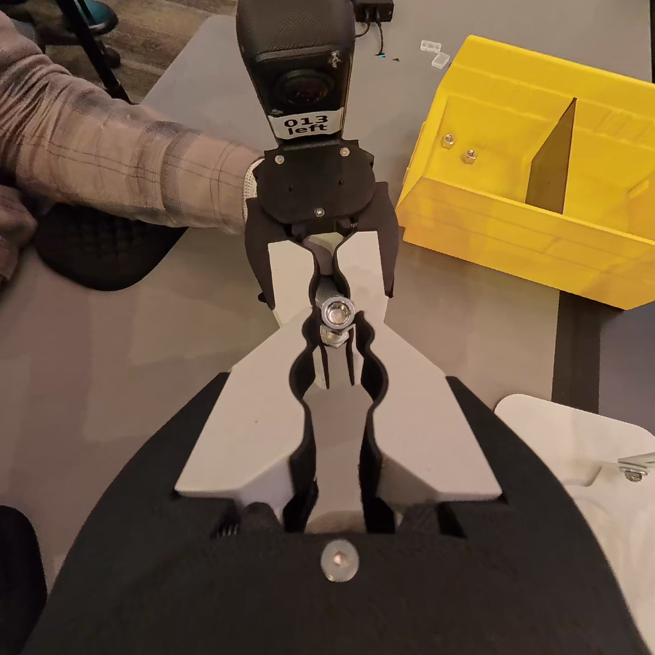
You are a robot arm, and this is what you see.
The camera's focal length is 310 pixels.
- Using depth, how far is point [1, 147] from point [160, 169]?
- 0.150 meters or so.
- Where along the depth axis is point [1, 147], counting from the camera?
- It's roughly 0.308 meters from the lens.
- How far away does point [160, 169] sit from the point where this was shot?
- It's about 0.294 meters away.
